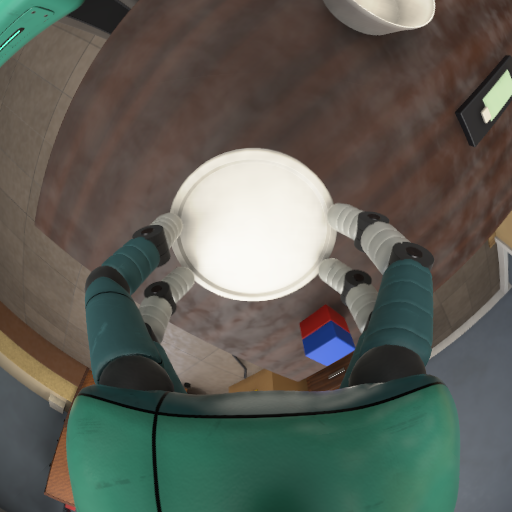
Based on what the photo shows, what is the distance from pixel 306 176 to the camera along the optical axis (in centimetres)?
11.8

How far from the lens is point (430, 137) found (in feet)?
0.588

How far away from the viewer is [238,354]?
361 millimetres

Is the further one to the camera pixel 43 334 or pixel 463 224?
pixel 43 334

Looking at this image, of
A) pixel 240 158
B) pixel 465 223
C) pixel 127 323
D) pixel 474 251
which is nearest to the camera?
pixel 127 323

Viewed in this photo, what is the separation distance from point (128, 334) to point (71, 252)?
0.301m

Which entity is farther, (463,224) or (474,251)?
(474,251)

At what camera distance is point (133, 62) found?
0.142 meters

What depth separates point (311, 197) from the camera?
12.7 centimetres

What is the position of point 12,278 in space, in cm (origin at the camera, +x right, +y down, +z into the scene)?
(-237.5, 21.9, 136.7)

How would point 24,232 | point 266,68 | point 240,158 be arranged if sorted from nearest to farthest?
1. point 240,158
2. point 266,68
3. point 24,232

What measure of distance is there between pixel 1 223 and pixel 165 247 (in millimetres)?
2268

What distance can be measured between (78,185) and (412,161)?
14.62 inches

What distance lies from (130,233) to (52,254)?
5.457ft

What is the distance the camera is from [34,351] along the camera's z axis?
5.419ft

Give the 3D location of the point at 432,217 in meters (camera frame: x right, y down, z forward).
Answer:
(0.221, -0.048, 0.231)

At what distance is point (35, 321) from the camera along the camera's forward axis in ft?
5.545

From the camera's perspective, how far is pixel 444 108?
0.520 feet

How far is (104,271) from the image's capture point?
74 mm

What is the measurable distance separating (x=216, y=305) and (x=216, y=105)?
234 millimetres

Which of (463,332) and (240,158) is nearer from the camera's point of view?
(240,158)

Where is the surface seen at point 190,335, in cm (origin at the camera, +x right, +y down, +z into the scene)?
(-49.3, 59.9, 163.8)

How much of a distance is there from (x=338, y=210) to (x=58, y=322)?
261.0 centimetres
